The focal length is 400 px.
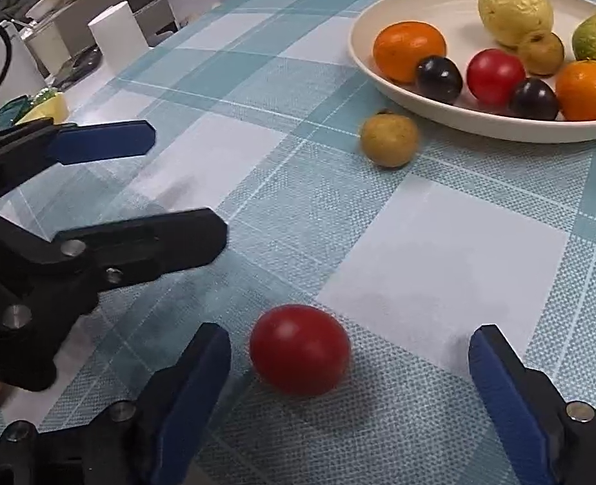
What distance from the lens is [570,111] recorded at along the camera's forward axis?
0.159 meters

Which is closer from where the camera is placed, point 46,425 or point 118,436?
point 118,436

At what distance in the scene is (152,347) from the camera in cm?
17.5

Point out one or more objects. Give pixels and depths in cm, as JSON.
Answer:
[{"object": "small red fruit", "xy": [299, 350], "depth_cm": 12.1}, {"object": "plate", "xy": [394, 12], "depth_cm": 26.7}]

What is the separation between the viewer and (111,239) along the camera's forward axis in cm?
10.4

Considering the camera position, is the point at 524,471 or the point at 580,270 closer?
the point at 524,471

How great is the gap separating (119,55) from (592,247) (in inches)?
29.34

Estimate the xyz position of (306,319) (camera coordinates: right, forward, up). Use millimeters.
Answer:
(2, 126, -25)

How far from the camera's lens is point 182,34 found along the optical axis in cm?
43.4

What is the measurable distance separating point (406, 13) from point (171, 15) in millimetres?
1848

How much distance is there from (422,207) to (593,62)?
4.95 inches

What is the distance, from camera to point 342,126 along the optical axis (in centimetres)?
22.8

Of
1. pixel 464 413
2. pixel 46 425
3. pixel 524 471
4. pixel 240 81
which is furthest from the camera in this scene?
pixel 240 81

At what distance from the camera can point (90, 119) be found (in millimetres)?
361

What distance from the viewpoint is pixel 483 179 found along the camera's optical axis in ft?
0.577

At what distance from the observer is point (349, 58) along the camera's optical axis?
279 millimetres

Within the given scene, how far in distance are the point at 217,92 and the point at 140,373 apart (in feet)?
0.742

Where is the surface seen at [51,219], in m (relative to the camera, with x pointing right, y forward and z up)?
(-0.204, 0.278, 0.017)
